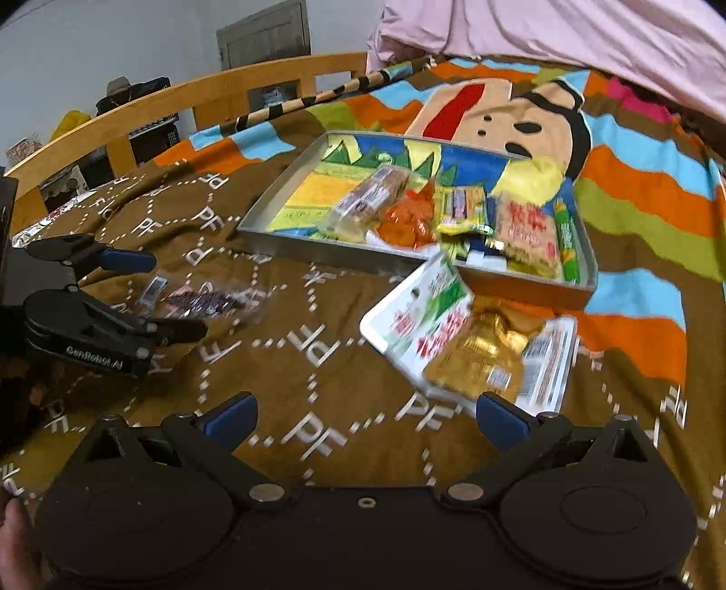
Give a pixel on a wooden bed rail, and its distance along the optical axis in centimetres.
(181, 100), 46.5 cm
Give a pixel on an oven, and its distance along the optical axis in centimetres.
not in the image
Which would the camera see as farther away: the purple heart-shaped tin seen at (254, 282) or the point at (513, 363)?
not visible
